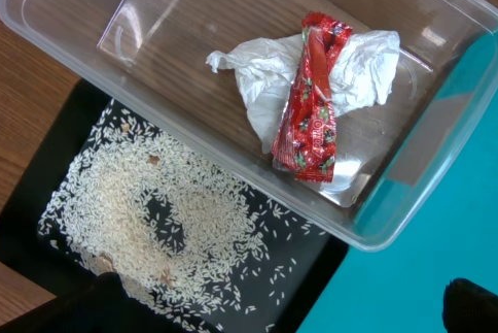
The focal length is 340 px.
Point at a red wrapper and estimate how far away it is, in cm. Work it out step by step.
Location: (304, 142)
Endpoints: (300, 180), (321, 14)
Size in pixels = sqrt((321 - 300)**2 + (180 - 14)**2) = 167 px
Physical size ~ 13.2 cm
Distance = focal length * physical size / size in pixels = 340 * 13.2 / 167 = 26.9 cm
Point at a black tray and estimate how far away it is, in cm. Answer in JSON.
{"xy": [41, 264], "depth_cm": 31.2}
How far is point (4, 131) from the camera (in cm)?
31.8
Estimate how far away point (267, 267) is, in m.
0.323
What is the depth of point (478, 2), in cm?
21.8
